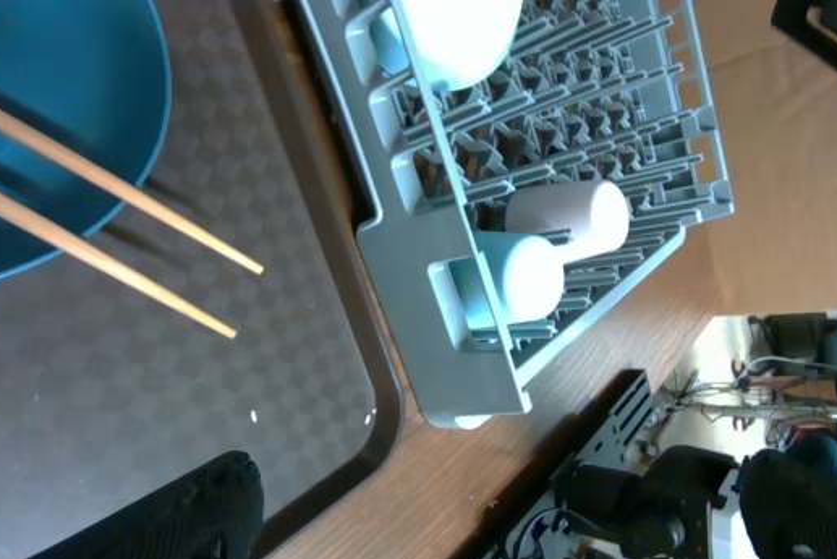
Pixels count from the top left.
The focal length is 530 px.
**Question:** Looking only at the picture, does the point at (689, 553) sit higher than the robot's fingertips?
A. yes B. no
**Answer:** B.

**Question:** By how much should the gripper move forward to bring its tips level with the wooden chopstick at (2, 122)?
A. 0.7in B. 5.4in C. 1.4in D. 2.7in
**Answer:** B.

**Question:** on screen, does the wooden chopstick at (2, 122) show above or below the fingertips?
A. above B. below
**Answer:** A.

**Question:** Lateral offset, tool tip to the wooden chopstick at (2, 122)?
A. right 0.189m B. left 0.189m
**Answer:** B.

